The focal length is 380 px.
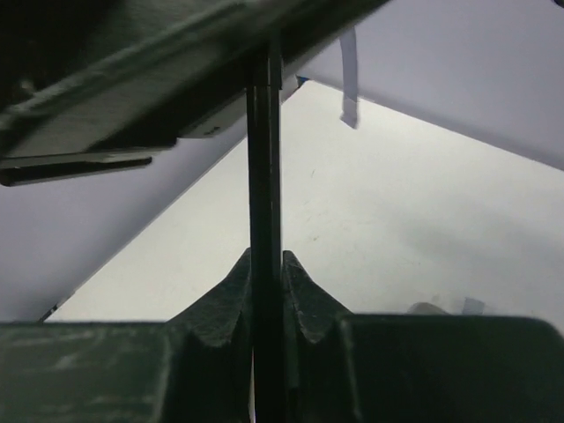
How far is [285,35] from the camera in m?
0.091

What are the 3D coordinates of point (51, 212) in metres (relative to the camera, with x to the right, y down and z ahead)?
(-0.393, 0.002, 0.642)

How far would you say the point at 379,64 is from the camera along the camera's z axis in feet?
2.147

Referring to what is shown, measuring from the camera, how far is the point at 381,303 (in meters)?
0.499

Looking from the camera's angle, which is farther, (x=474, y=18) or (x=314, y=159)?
(x=314, y=159)

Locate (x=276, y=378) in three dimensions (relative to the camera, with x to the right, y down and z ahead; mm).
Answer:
(-1, 43, 99)

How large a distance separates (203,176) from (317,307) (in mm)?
700

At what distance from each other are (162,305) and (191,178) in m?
0.294

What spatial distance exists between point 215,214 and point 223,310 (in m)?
0.614

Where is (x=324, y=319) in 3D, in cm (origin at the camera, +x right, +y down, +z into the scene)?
(0.9, 2.3, 8.1)

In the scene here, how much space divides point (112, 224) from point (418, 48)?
613 millimetres

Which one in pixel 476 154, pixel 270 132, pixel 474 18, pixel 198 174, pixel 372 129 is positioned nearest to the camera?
pixel 270 132

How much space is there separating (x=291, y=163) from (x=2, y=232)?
1.619 ft

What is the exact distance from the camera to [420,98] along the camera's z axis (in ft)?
2.089

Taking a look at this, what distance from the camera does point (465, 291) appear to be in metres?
0.474

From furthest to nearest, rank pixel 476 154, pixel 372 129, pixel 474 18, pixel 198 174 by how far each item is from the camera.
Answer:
pixel 198 174, pixel 372 129, pixel 476 154, pixel 474 18

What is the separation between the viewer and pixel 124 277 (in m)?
0.672

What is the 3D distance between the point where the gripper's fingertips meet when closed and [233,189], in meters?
0.571

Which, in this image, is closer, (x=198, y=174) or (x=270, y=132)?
(x=270, y=132)

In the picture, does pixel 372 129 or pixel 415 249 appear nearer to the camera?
pixel 415 249

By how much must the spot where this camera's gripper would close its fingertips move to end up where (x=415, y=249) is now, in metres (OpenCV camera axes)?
(0.189, 0.035, 0.378)

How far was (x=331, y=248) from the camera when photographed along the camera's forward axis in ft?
1.873

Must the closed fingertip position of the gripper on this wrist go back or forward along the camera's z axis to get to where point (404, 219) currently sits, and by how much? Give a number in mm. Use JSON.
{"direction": "forward", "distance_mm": 411}

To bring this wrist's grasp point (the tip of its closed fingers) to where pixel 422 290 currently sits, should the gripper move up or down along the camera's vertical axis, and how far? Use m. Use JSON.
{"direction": "down", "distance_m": 0.083}

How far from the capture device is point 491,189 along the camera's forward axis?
544mm

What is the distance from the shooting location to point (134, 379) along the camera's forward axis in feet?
0.100
